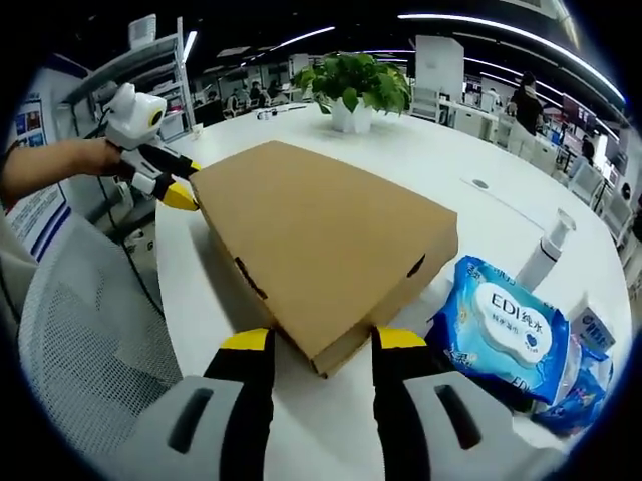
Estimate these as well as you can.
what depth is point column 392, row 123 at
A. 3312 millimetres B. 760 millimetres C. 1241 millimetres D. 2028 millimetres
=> B
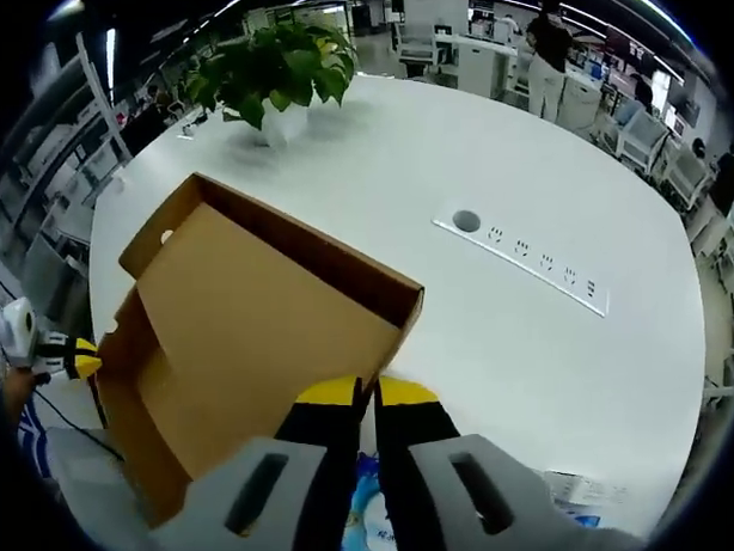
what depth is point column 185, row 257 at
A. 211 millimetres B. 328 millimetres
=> A
